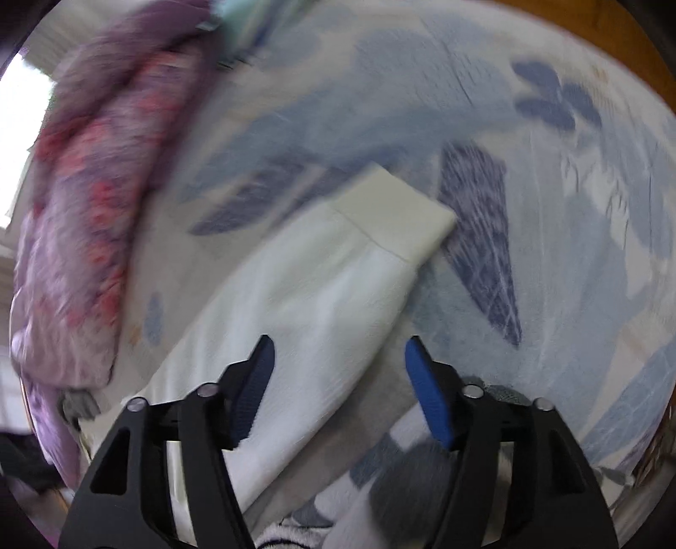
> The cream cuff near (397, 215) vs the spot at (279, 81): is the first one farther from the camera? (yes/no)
No.
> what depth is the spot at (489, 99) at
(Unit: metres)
0.176 m.
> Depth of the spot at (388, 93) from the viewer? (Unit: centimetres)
21.0 cm.
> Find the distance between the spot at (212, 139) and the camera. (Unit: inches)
10.9 in.
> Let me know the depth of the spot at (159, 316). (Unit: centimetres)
25.6 cm.
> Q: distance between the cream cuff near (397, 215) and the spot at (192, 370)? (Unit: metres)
0.231 m.
